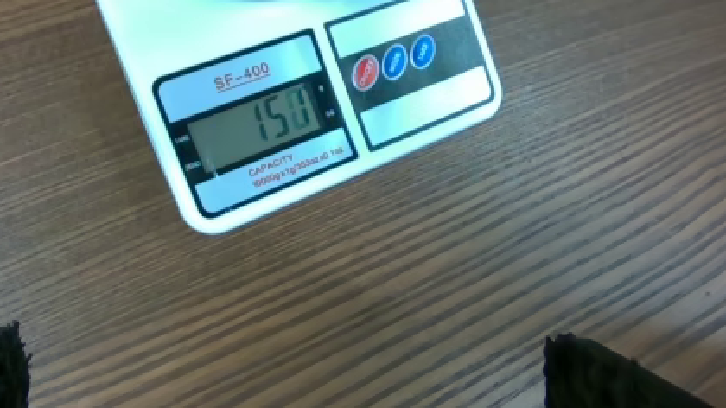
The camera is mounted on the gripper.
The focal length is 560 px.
Prompt: Before I do anything, I need to know how wide the display at (270,120) is. [cm] Digits only.
Response: 2.0

Prompt: How much length does the display at (270,120) have (cm)? Digits only.
Response: 4.9

Prompt: What's the distance to the scale at (308,66) from the camera position (cm)? Digits only.
Response: 22.3

